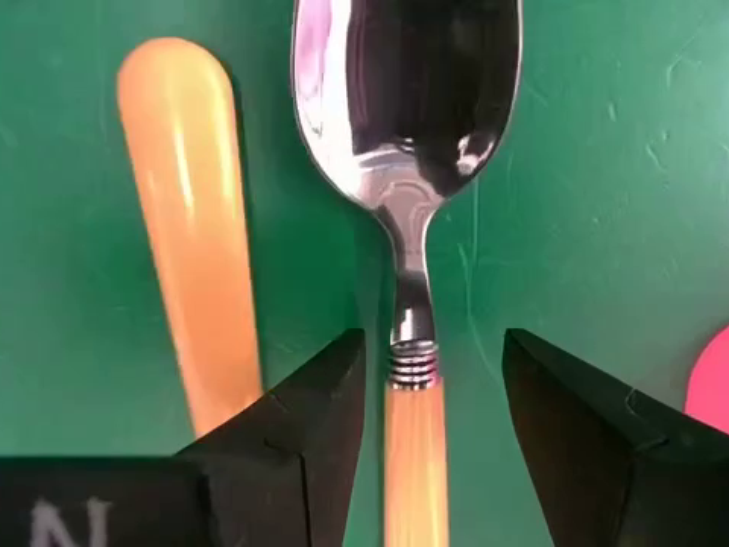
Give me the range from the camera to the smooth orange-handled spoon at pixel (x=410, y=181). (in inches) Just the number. 3.9
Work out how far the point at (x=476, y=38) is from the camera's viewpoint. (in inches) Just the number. 3.6
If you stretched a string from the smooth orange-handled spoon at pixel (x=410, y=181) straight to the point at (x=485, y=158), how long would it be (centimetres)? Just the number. 1.6
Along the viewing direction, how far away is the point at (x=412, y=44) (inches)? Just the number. 3.6
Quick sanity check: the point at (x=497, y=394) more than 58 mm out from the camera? yep
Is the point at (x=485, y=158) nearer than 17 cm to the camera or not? yep
